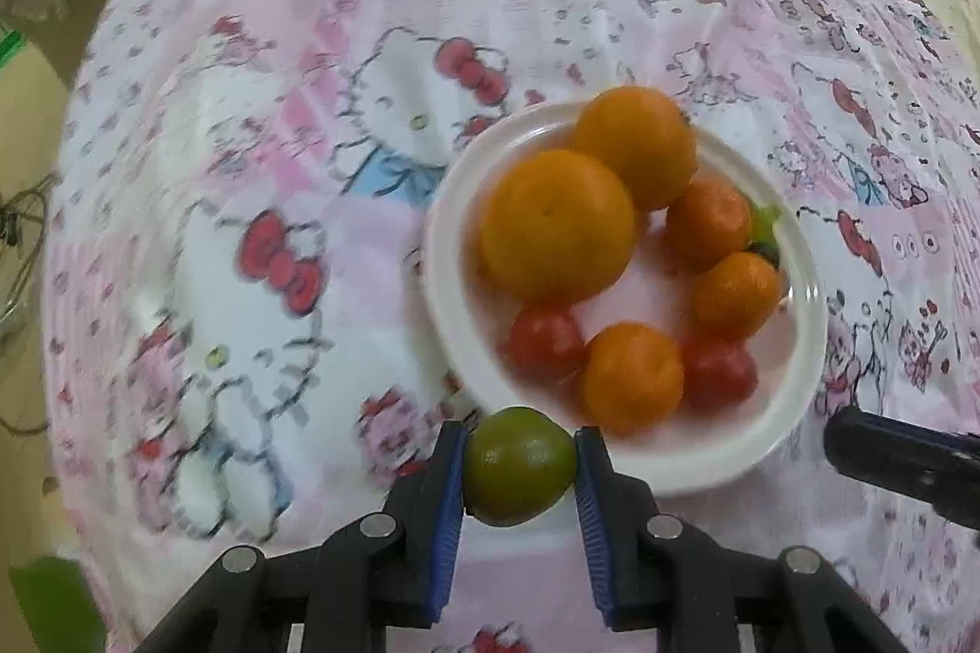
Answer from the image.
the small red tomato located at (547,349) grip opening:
3 cm
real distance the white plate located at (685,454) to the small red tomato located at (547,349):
7 cm
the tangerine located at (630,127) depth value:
18 cm
